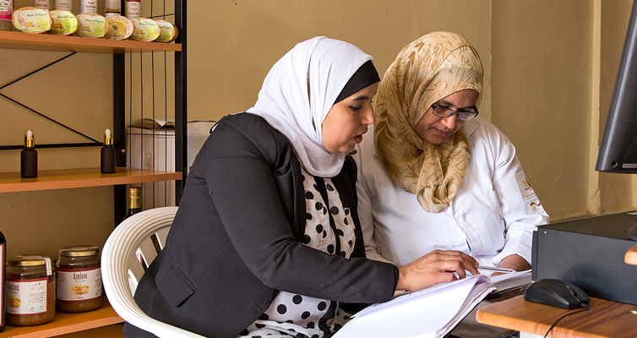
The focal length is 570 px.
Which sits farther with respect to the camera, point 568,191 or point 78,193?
point 568,191

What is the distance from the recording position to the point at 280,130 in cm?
126

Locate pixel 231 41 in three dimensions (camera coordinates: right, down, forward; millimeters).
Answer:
(-358, -525, 2348)

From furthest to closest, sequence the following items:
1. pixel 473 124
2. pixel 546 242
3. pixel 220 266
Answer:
pixel 473 124 > pixel 220 266 > pixel 546 242

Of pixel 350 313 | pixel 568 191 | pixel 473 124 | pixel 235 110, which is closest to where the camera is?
pixel 350 313

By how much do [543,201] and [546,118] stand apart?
0.60 meters

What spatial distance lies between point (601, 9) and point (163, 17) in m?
3.68

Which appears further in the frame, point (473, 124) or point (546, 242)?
point (473, 124)

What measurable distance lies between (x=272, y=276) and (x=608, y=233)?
23.6 inches

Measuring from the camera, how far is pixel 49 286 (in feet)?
5.43

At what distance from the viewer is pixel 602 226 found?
100 centimetres

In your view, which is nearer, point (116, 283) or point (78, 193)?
point (116, 283)

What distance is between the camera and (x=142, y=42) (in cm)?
173

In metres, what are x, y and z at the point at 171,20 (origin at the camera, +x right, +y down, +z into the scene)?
(-0.56, -0.57, 2.17)

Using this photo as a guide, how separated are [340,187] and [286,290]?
14.7 inches

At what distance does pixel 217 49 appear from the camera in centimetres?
231

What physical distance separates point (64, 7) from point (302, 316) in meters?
1.21

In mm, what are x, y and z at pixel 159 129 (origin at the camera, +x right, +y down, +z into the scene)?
(-552, -136, 1970)

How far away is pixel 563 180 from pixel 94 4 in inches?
142

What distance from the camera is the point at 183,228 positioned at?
1.25 metres

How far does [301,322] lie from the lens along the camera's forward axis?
50.4 inches

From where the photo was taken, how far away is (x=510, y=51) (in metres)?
3.70

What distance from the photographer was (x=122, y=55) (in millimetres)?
2072
